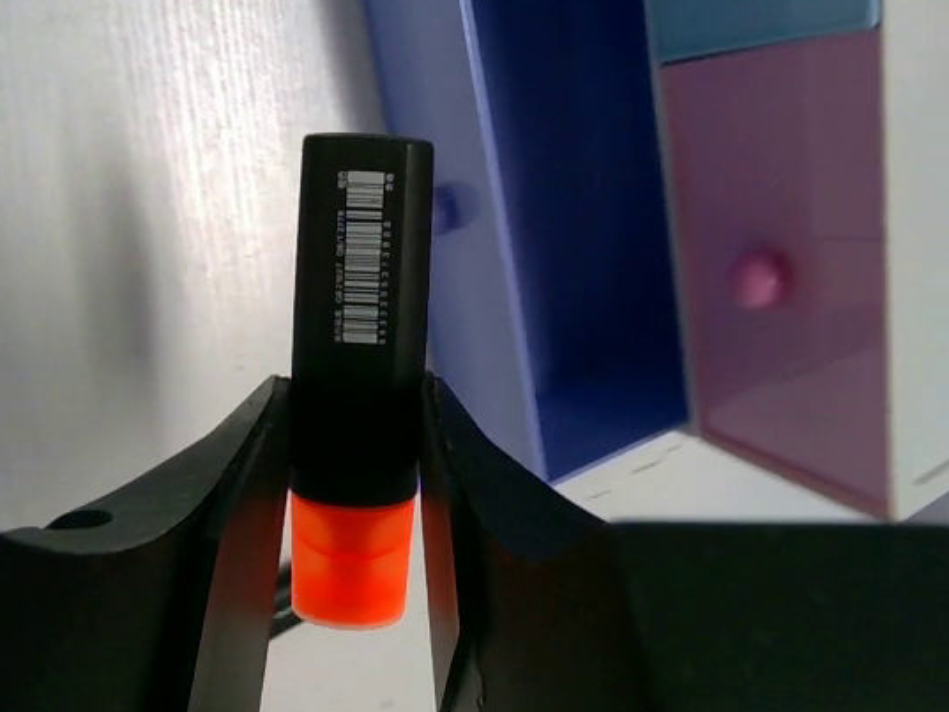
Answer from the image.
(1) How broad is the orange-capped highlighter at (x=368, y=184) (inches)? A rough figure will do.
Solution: ~1 inch
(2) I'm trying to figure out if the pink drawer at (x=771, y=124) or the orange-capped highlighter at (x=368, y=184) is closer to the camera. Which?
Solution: the orange-capped highlighter
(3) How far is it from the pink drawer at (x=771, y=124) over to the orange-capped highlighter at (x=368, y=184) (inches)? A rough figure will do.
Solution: ~6 inches
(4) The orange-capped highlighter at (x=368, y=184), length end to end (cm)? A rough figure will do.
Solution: ~9 centimeters
